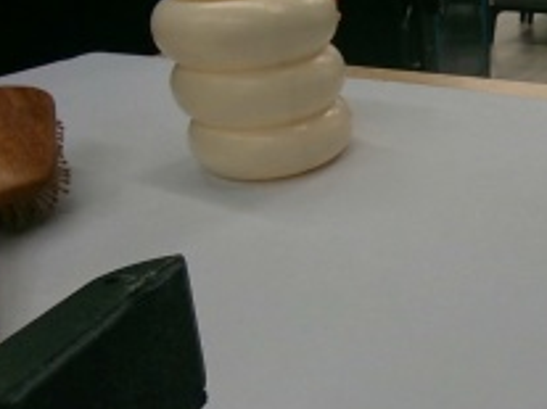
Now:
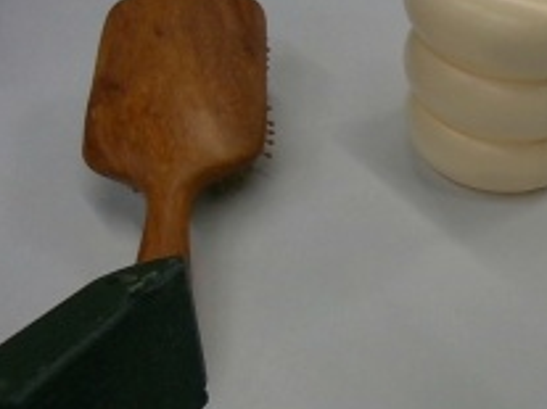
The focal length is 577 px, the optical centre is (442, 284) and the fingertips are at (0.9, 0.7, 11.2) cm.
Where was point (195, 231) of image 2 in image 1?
out of view
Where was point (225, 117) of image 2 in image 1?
[14, 155]
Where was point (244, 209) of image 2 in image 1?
[44, 236]
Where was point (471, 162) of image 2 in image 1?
[249, 155]
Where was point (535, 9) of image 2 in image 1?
[250, 7]
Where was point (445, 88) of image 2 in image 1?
[209, 96]
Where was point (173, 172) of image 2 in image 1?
out of view
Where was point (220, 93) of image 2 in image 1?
[8, 141]
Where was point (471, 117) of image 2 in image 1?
[232, 110]
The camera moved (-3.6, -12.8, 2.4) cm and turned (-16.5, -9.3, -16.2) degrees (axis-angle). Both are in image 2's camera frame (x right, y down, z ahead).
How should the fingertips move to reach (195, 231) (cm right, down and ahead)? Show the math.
In image 1: out of view, so can't triangulate
Depth ≈ 27.1 cm
Right of the camera = (x − centre x) × depth ÷ focal length = (195 − 442) × 27.1 ÷ 577 = -11.6 cm
Down from the camera = (y − centre y) × depth ÷ focal length = (231 − 284) × 27.1 ÷ 577 = -2.5 cm
From the fingertips = (right, down, depth) − fingertips = (-11.6, -2.5, 27.1) − (0.9, 0.7, 11.2) = (-12.5, -3.2, 15.9) cm
Would the fingertips close on that exact spot? no
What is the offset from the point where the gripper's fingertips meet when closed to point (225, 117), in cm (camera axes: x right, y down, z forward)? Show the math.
In image 1: (14, 155)
Lens distortion: small
Without the rotation = (14, 155) rotated by (16.5, 9.3, 16.2) degrees = (173, -124)
Disparity in y = -124 − 117 = -241 px
Pixels from centre = -124 − 284 = -408 px
Depth = (focal length × move down − pixels from centre × move ahead) ÷ disparity = (577 × (-12.8) − (-408) × 2.4) ÷ (-241) = (-7385.6 − (-979.2)) ÷ (-241) = -6406.4 ÷ (-241) = 26.6 cm
Right of the camera = (x − centre x) × depth ÷ focal length = (225 − 442) × 26.6 ÷ 577 = -10.0 cm
Down from the camera = (y − centre y) × depth ÷ focal length = (117 − 284) × 26.6 ÷ 577 = -7.7 cm
From the fingertips = (right, down, depth) − fingertips = (-10.0, -7.7, 26.6) − (0.9, 0.7, 11.2) = (-10.9, -8.4, 15.4) cm
Would the fingertips close on that exact spot? no
